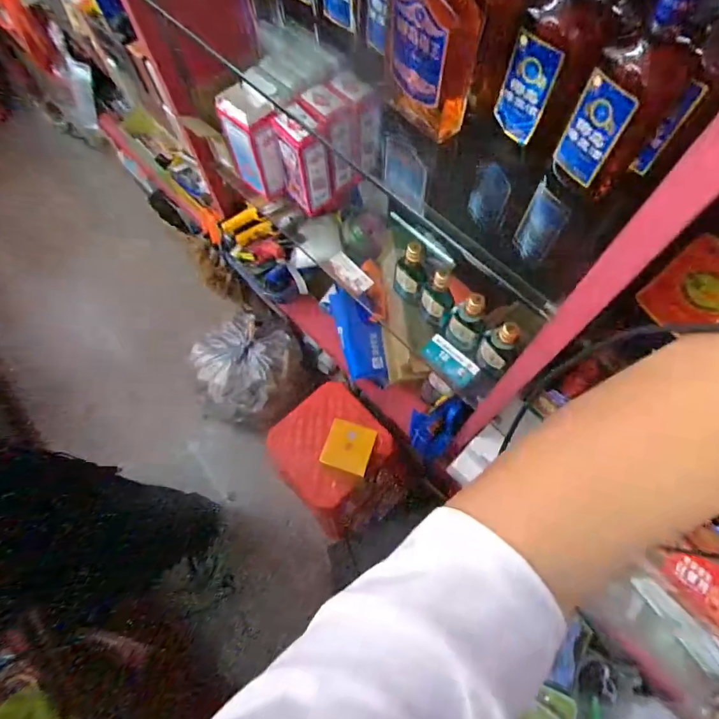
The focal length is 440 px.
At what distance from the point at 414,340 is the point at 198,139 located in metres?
0.625

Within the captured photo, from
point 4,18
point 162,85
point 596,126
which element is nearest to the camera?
point 596,126

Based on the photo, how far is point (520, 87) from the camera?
495 mm

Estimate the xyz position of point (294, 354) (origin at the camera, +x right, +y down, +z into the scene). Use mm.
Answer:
(-221, -16, 1520)

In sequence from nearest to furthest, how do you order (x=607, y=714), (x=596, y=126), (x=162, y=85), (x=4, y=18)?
(x=596, y=126), (x=162, y=85), (x=607, y=714), (x=4, y=18)

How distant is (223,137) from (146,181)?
82.3 cm

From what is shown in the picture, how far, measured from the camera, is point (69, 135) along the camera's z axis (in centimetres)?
179.0

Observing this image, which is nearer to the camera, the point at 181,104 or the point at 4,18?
the point at 181,104

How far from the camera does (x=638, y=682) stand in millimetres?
1041

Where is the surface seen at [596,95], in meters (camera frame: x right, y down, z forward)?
(0.235, -0.261, 0.440)

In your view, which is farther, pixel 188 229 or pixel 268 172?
pixel 188 229

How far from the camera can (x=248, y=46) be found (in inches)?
32.19

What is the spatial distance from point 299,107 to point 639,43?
0.591 meters

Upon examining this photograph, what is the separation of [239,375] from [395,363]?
1.940 ft

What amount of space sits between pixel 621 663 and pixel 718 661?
1.457 ft

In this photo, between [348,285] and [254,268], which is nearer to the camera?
[348,285]

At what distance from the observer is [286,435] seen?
3.796 ft

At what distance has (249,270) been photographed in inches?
47.06

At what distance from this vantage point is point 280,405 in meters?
1.555

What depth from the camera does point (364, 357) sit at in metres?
1.131

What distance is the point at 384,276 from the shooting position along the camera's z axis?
42.24 inches

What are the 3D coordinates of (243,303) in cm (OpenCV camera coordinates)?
(-37.1, -17.8, 141.9)

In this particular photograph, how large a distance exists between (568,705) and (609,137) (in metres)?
1.103
